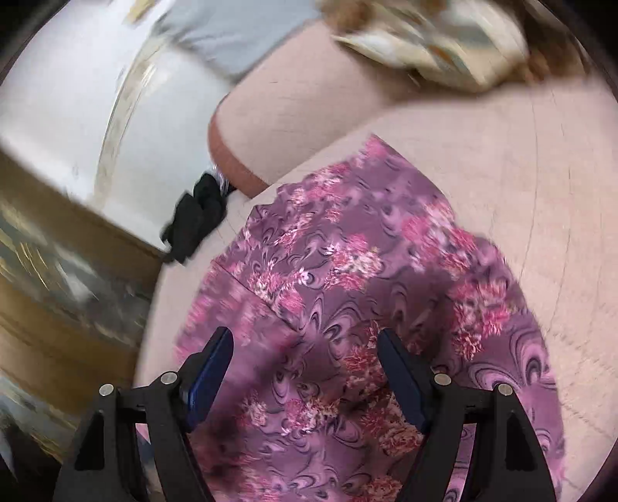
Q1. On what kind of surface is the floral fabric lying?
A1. A pale pinkish-beige padded surface

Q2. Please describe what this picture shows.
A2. A two-fingered gripper is positioned over a crumpled purple cloth with pink flowers on a pale padded surface, with a small black item and other soft furnishings behind it.

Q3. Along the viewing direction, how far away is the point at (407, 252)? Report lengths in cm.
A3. 16.2 cm, roughly.

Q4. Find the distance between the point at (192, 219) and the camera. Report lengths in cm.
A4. It's about 53.9 cm away.

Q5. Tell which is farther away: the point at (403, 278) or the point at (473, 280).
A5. The point at (403, 278) is the more distant one.

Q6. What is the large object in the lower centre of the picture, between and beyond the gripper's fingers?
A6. A purple floral cloth

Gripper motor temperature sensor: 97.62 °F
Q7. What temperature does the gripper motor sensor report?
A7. The gripper motor sensor reports a temperature of 97.62 °F.

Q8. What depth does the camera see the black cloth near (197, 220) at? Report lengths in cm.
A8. I'd estimate 53.3 cm.

